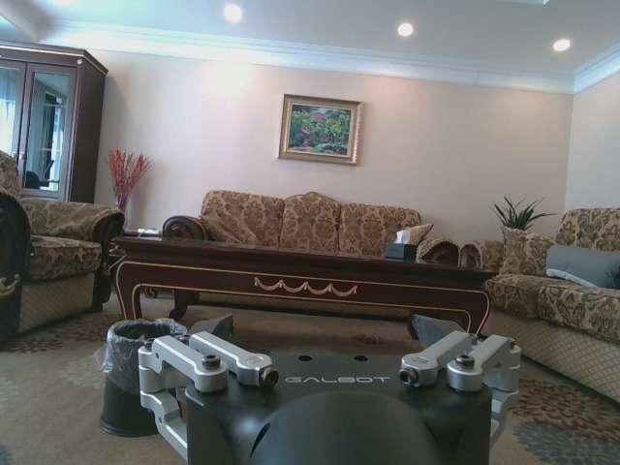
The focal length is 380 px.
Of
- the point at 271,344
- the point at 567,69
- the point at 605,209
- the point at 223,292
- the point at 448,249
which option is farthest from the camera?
the point at 567,69

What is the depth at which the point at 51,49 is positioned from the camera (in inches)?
128.83

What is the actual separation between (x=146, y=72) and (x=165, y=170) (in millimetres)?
1004

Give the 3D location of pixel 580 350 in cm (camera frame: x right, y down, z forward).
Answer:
(121.5, 50.9, 165.6)

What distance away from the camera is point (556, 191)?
3825 mm

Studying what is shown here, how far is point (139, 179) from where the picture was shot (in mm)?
3735

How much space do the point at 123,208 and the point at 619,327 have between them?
3.629 m

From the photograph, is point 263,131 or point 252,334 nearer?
point 252,334

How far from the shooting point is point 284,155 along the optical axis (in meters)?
3.766

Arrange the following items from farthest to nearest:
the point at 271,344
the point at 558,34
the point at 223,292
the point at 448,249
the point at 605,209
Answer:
the point at 558,34, the point at 448,249, the point at 605,209, the point at 271,344, the point at 223,292

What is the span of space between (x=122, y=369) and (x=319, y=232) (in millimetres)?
2539

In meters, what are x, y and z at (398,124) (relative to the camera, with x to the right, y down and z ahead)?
(0.936, -1.111, 3.803)

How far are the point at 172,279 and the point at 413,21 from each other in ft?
9.840

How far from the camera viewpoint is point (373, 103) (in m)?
3.800

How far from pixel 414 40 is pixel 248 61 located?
1606 mm

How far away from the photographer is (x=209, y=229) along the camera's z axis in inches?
116.04

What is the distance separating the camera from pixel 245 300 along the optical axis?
2690mm

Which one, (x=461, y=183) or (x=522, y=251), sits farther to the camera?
(x=461, y=183)

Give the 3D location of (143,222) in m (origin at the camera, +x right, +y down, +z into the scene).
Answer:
(-1.596, -0.125, 3.739)

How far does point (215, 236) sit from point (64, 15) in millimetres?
2768

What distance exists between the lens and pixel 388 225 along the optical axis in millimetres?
3449

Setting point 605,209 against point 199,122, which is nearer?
point 605,209

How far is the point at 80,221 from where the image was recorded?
2219 mm
